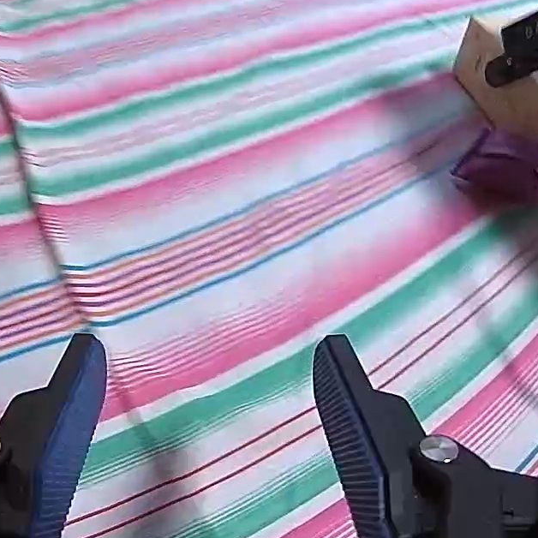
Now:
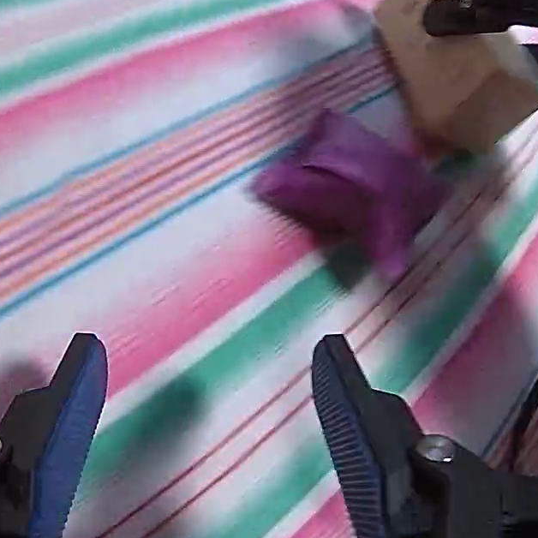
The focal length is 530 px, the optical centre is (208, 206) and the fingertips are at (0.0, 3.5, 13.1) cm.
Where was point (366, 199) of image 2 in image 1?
[533, 169]
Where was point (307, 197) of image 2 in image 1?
[491, 174]
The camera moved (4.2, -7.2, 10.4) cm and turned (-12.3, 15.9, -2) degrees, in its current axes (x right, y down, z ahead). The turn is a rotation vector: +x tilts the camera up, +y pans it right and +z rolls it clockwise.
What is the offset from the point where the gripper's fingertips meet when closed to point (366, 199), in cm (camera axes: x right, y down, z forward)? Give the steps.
Match in image 1: (533, 169)
Lens distortion: significant, but it mostly cancels in the depth
Corrected for the turn = (533, 169) rotated by (12.3, -15.9, 2) degrees = (366, 70)
Disparity in y = 70 - 199 = -129 px
Pixels from centre = 70 - 206 = -136 px
Depth = (focal length × move down - pixels from centre × move ahead) / disparity = (530 × (-7.2) - (-136) × 10.4) / (-129) = (-3816 - (-1414.4)) / (-129) = -2401.6 / (-129) = 18.6 cm
Right of the camera ≈ 5.8 cm
Down from the camera ≈ -0.2 cm
Offset = (right, down, depth) - fingertips = (5.8, -0.2, 18.6) - (0.0, 3.5, 13.1) = (5.8, -3.7, 5.5) cm
If I closed now, would that point be between the fingertips? no
